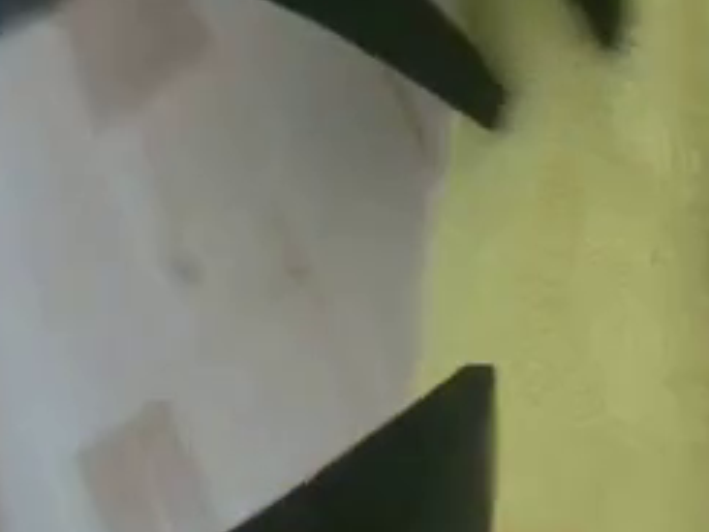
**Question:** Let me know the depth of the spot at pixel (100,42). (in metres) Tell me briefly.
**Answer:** The range from the camera to the spot at pixel (100,42) is 0.280 metres.

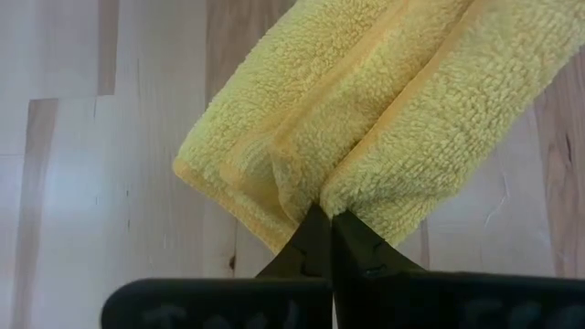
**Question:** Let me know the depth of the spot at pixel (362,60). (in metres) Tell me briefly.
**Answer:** The range from the camera to the spot at pixel (362,60) is 0.094 metres.

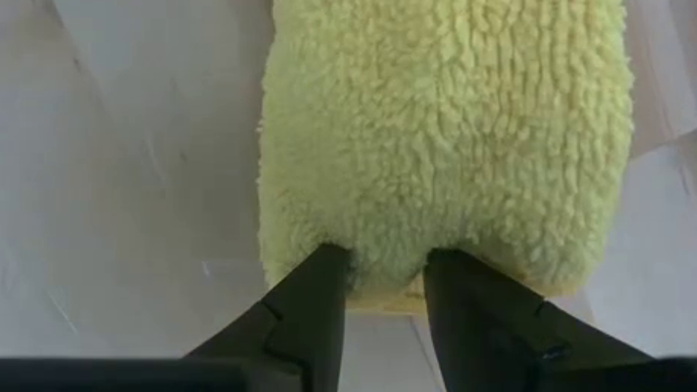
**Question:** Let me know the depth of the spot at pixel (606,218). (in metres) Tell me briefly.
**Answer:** The range from the camera to the spot at pixel (606,218) is 0.094 metres.

